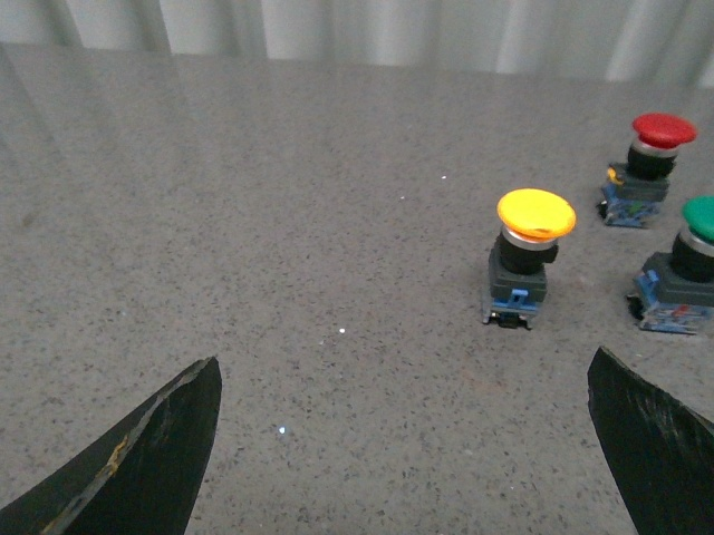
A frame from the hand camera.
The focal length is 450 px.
Swinging the camera left or right: which one points it more away from the green button at x=697, y=212? -> left
Which way would a fan aimed from the green button at x=697, y=212 at the yellow cap at x=537, y=214 push the air, left or right as seen by the camera? -> left
Reading across the image the way English is read, which one comes earlier, the red button at x=663, y=130 or the yellow cap at x=537, y=214? -> the yellow cap
Reading the image line by line, starting at the top like a page of text, which of the red button at x=663, y=130 or the yellow cap at x=537, y=214 comes later? -> the yellow cap
